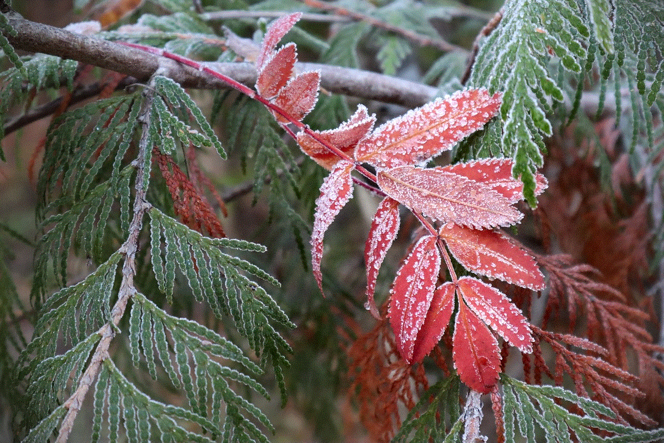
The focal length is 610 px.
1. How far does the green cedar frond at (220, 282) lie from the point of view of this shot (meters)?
0.216 meters
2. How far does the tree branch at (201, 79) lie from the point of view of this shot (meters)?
0.249 meters
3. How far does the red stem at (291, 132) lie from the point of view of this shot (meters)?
0.228 meters
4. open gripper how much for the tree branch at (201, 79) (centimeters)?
1.0 centimeters
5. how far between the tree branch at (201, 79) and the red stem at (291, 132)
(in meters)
0.051 meters
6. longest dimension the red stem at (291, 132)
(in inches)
6.0 inches
